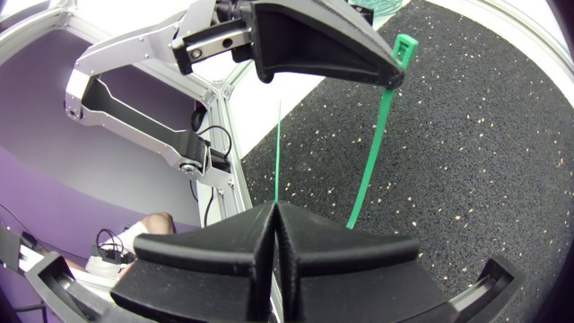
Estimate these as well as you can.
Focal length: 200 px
1. How far is pixel [261, 225] from me, looking through this camera?
[A] 67 millimetres [B] 43 millimetres
[A] 67 millimetres
2. Estimate how far pixel [417, 126] lies from pixel [224, 89] in the physical scene.
[A] 344 millimetres [B] 1165 millimetres [C] 633 millimetres [D] 2142 millimetres
[C] 633 millimetres
3. For pixel [345, 90] and pixel [403, 213], whose distance to the camera is larger?
[A] pixel [403, 213] [B] pixel [345, 90]
[B] pixel [345, 90]
4. Is pixel [199, 16] more distant from the camera than 300 millimetres?
[A] Yes [B] No
[B] No
